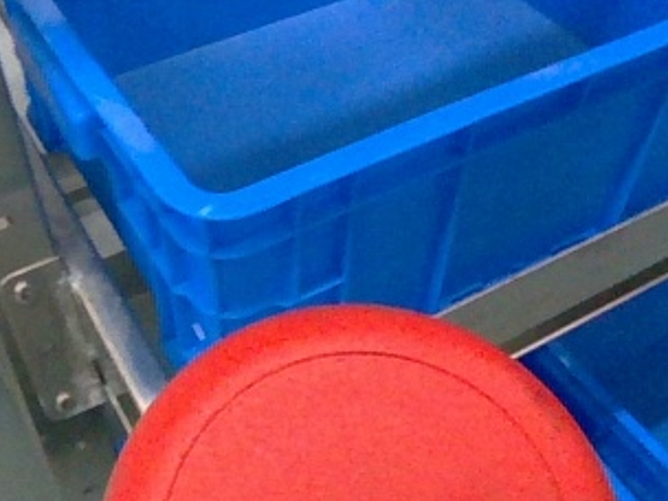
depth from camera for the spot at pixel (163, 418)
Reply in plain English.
The spot at pixel (163, 418) appears at a camera distance of 6.5 centimetres.
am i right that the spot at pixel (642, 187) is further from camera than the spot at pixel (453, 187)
Yes
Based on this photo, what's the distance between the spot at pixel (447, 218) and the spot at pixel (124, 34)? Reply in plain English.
The actual distance between the spot at pixel (447, 218) and the spot at pixel (124, 34) is close to 30.3 centimetres.
